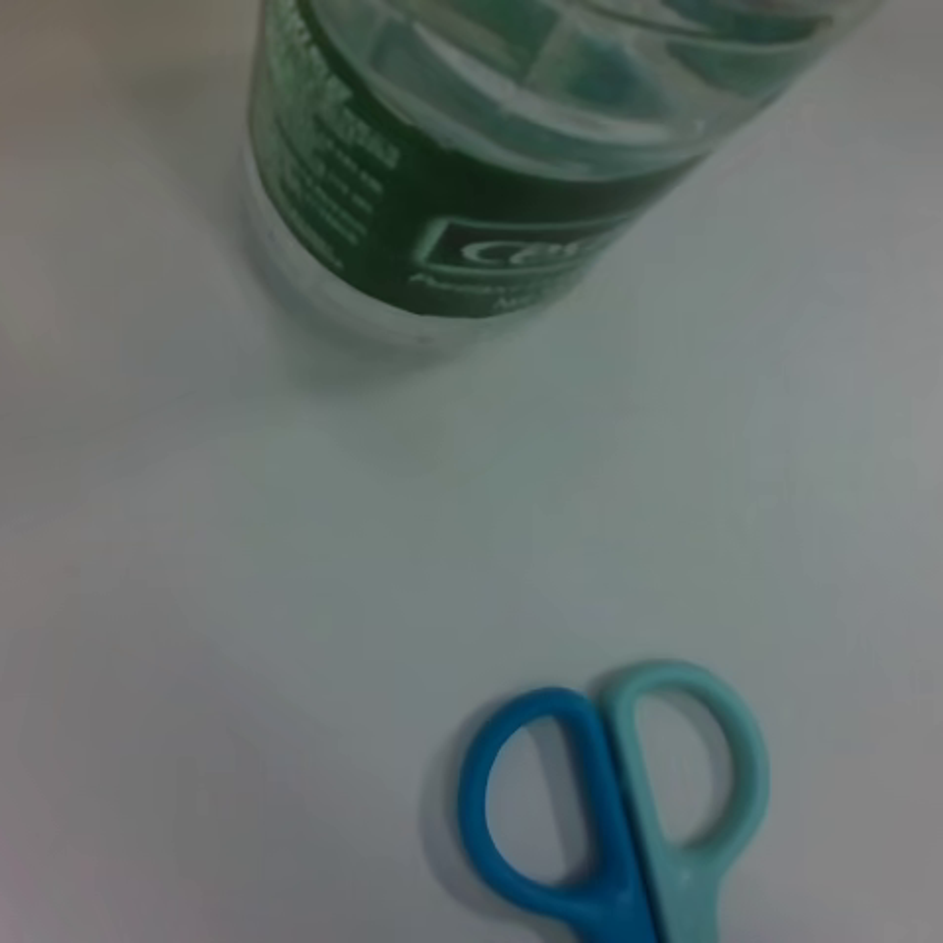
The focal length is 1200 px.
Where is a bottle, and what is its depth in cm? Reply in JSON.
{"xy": [450, 152], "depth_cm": 12.5}
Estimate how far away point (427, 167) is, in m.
0.13
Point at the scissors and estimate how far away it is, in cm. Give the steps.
Position in the image: (651, 888)
Edge pixels: (458, 802), (767, 802)
Size in pixels = 767 - 458 = 309 px
Actual size ≈ 5.3 cm
Depth = focal length * actual size / size in pixels = 1200 * 5.3 / 309 = 20.6 cm
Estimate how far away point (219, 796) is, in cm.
18.7
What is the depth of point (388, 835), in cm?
19.1
